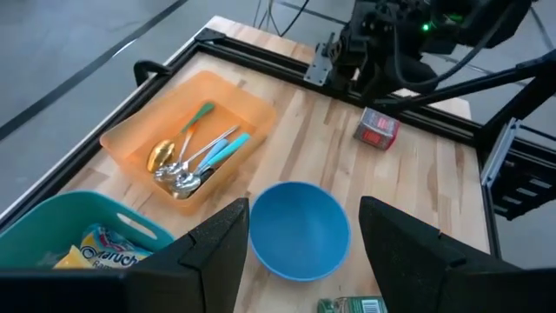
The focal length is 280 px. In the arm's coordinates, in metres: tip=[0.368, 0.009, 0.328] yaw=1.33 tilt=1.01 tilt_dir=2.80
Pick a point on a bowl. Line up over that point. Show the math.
Bowl: pixel (300, 231)
Going straight down, the gripper lands: below the image
Error right in the image ≈ 0.074 m
Error up in the image ≈ 0.135 m
Image right, in the arm's axes = (cos(yaw), sin(yaw)) = (cos(1.33), sin(1.33)) = (0.238, 0.971)
Image up, in the arm's axes = (-sin(yaw), cos(yaw)) = (-0.971, 0.238)
Move = error right * image right + error up * image up = 0.074 * (0.238, 0.971) + 0.135 * (-0.971, 0.238) = (-0.113, 0.104) m
Target = tip + move = (0.368, 0.009) + (-0.113, 0.104) = (0.255, 0.113) m
Length of the move = sqrt((-0.113)^2 + 0.104^2) = 0.154 m
Lined up already (within 0.02 m)? 0.154 >= 0.02, so no
